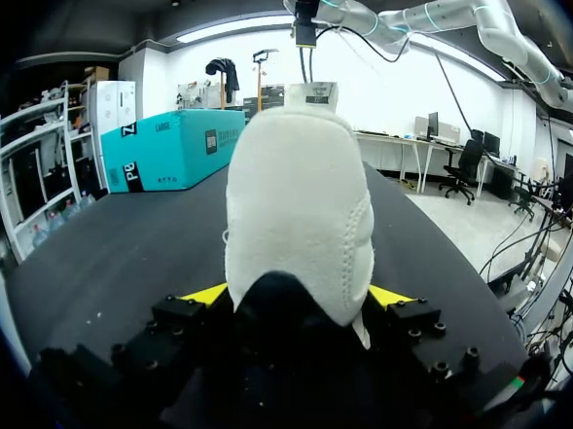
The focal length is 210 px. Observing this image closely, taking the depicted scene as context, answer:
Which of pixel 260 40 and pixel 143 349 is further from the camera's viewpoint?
pixel 260 40

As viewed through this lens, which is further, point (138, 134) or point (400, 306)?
point (138, 134)

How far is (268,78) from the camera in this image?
2645 mm

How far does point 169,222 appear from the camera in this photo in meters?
0.251

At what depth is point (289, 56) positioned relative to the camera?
8.041 ft

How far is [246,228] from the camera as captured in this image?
2.86 inches

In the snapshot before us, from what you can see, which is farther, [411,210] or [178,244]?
[411,210]

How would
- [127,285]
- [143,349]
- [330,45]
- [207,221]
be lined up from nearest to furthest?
1. [143,349]
2. [127,285]
3. [207,221]
4. [330,45]

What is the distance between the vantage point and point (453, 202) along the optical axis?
7.027ft

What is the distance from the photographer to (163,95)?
2.809 m

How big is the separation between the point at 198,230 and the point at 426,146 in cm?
338.2

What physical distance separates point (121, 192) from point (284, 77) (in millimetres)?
3028

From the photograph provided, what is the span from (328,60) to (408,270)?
330.8cm

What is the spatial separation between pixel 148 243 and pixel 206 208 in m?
0.106

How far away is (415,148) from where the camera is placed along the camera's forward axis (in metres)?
2.349

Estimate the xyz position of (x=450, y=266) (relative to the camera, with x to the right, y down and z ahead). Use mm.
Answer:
(166, 53, 154)

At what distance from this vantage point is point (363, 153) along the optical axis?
120.89 inches

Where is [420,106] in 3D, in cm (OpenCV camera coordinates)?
(215.6, -176.5, 245.6)

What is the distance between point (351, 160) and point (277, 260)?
0.044m

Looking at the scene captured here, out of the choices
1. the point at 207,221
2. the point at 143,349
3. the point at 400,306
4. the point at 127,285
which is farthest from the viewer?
the point at 207,221

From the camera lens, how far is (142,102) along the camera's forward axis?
2340 millimetres

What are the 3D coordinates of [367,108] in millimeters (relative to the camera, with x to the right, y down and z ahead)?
(1214, -1621, 2651)

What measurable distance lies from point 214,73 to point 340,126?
9.381 feet
